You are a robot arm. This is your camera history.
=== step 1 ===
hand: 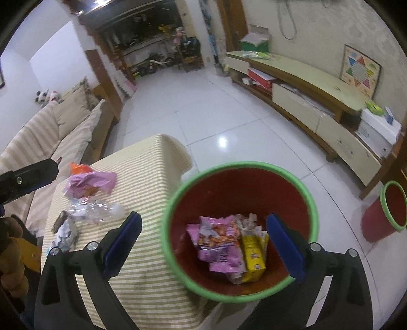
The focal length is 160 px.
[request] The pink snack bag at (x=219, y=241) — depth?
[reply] 29.0 cm
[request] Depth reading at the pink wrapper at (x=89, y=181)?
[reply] 31.9 cm
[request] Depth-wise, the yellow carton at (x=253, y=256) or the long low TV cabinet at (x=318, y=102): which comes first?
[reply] The yellow carton
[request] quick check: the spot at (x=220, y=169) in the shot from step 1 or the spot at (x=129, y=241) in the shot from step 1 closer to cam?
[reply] The spot at (x=129, y=241) in the shot from step 1
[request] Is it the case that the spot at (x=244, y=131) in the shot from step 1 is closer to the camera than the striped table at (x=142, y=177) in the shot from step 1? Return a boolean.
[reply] False
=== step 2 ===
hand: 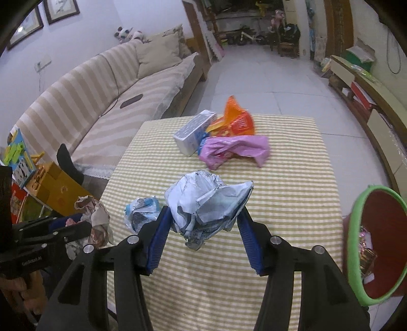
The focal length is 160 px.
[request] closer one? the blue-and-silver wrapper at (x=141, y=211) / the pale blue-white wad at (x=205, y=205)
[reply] The pale blue-white wad
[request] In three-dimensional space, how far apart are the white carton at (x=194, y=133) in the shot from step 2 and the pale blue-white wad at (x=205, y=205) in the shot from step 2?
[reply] 24.3 cm
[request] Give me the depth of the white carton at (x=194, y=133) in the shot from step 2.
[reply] 32.0 cm
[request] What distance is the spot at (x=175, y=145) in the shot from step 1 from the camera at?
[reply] 53.5 cm
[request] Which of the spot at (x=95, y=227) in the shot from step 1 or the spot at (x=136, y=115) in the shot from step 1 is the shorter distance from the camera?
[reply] The spot at (x=95, y=227) in the shot from step 1
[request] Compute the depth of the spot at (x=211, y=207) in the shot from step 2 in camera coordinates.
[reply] 10.0 cm
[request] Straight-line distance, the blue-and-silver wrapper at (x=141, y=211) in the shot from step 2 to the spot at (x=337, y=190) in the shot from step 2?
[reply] 36.9 cm
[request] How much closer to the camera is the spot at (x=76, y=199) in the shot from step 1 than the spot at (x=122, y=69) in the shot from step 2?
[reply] 74.6 cm
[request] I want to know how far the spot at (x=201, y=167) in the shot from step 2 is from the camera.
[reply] 32.2 cm
